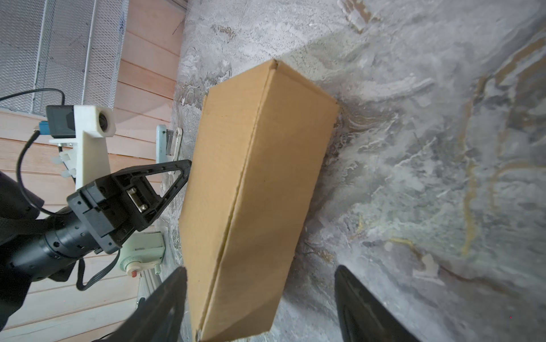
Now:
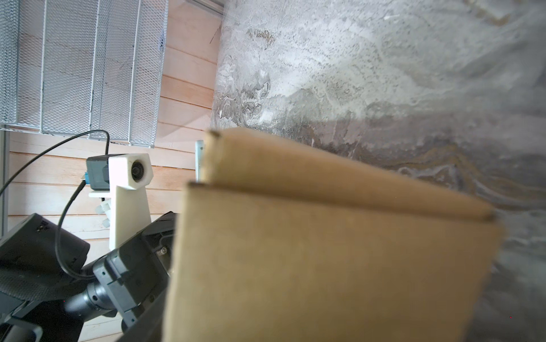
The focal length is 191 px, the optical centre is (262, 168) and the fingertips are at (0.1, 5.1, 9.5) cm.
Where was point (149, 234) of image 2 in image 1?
[119, 175]
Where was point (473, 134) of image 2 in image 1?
[349, 94]
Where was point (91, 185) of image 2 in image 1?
[52, 134]
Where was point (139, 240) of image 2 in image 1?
[109, 179]
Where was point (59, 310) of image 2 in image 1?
[5, 266]
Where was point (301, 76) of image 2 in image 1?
[256, 64]
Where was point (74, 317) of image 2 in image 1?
[23, 273]
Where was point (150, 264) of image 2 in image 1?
[119, 204]
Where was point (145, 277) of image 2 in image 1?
[117, 211]
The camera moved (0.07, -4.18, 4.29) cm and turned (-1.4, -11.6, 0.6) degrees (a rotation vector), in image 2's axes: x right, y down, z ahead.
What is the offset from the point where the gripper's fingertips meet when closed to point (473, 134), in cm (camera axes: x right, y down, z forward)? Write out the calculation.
Match in image 1: (349, 94)
Lens distortion: small
With the camera's turn undone = (349, 94) rotated by (1.4, 11.6, -0.6) degrees = (402, 78)
Shift in x = 402 - 473 = -71 px
Pixels from centre = 402 - 262 = 140 px
Depth = (focal length * move right - pixels from centre * move ahead) / shift = (191 * 0.07 - 140 * 4.29) / (-71) = (13.37 - 600.6) / (-71) = -587.23 / (-71) = 8.3 cm
Right of the camera = (x - centre x) * depth / focal length = (473 - 262) * 8.3 / 191 = 9.2 cm
Down from the camera = (y - centre y) * depth / focal length = (134 - 168) * 8.3 / 191 = -1.5 cm
From the fingertips = (right, down, depth) - fingertips = (9.2, -1.5, 8.3) - (0.1, 5.1, 9.5) = (9.1, -6.6, -1.2) cm
Would the fingertips close on that exact spot? no
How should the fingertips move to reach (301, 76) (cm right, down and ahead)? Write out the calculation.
Match in image 1: (256, 64)
Lens distortion: small, but non-square pixels can throw off triangulation
Depth ~ 19.0 cm
Right of the camera ~ 3.9 cm
Down from the camera ~ -8.5 cm
From the fingertips = (right, down, depth) - fingertips = (3.9, -8.5, 19.0) - (0.1, 5.1, 9.5) = (3.8, -13.6, 9.5) cm
Would the fingertips close on that exact spot? no
